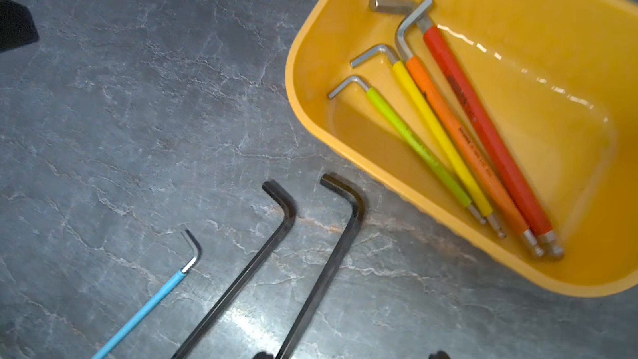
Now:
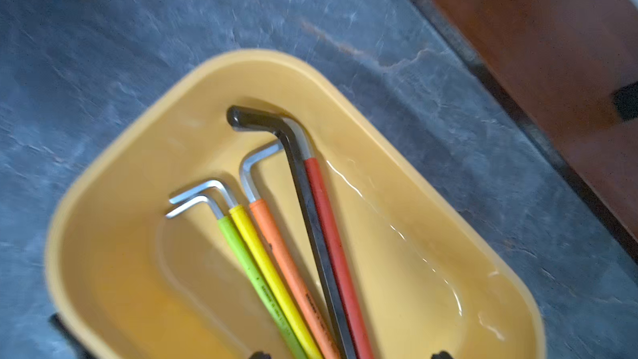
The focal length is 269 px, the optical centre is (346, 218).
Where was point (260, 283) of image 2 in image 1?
[410, 133]
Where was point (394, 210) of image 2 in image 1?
[515, 50]
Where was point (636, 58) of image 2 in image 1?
out of view
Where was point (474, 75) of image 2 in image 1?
out of view
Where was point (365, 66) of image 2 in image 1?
out of view
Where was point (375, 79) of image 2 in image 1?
out of view
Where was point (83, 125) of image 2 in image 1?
[261, 54]
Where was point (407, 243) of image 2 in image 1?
[533, 79]
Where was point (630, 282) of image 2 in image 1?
out of view
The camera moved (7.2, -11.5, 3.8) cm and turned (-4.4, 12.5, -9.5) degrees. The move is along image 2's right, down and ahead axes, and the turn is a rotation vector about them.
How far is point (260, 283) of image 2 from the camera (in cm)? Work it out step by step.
Same point in image 1: (410, 133)
Lens distortion: small
With the camera's turn undone = (410, 133) rotated by (4.4, -12.5, 9.5) degrees = (366, 120)
Shift in y = 120 - 283 = -163 px
Pixels from centre = 120 - 218 = -98 px
Depth = (focal length × move down - pixels from centre × move ahead) / shift = (269 × (-11.5) - (-98) × 3.8) / (-163) = (-3093.5 - (-372.4)) / (-163) = -2721.1 / (-163) = 16.7 cm
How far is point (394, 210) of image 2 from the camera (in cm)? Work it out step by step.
Same point in image 1: (515, 50)
Lens distortion: small, but non-square pixels can throw off triangulation
Depth ≈ 19.1 cm
